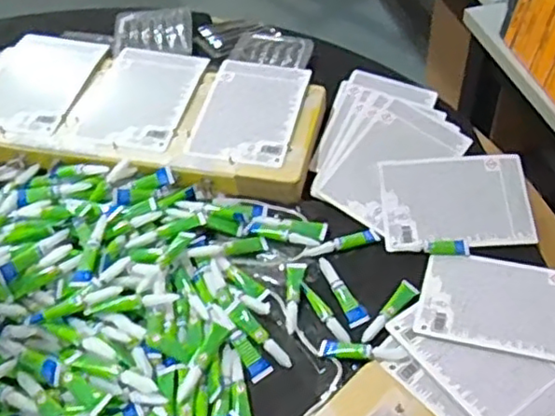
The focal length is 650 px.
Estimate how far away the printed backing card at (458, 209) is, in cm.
74.0
